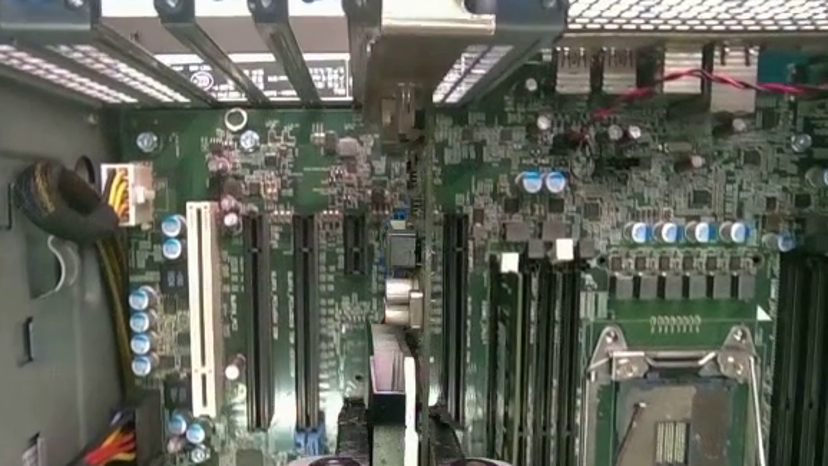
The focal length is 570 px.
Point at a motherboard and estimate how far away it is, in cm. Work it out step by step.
Location: (575, 245)
Edge pixels: (130, 248), (777, 306)
Size in the image = sqrt((777 - 130)^2 + (306 - 248)^2) = 650 px
True size ≈ 27.5 cm
Distance from the camera = focal length * true size / size in the image = 570 * 27.5 / 650 = 24.1 cm
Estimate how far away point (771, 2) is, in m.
0.163
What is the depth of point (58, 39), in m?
0.129
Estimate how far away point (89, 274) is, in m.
0.219
